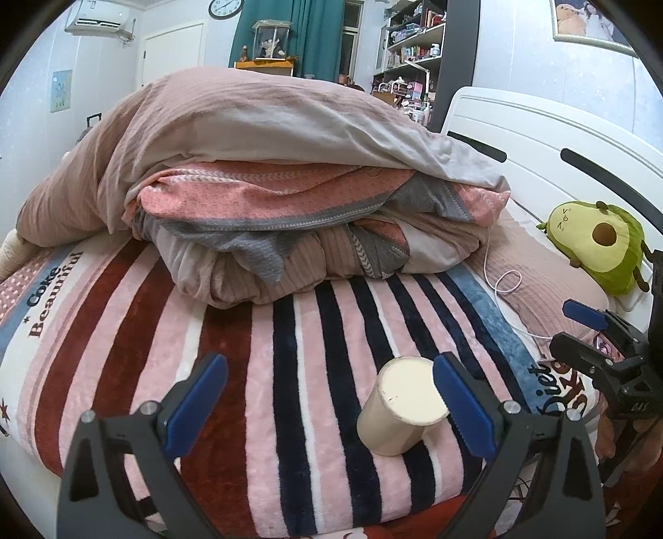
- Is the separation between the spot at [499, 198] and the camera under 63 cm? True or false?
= true
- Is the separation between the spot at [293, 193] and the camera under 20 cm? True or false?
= false
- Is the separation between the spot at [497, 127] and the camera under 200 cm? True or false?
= true
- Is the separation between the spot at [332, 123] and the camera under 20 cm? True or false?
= false
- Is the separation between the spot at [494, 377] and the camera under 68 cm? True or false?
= true
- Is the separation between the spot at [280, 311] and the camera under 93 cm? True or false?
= true
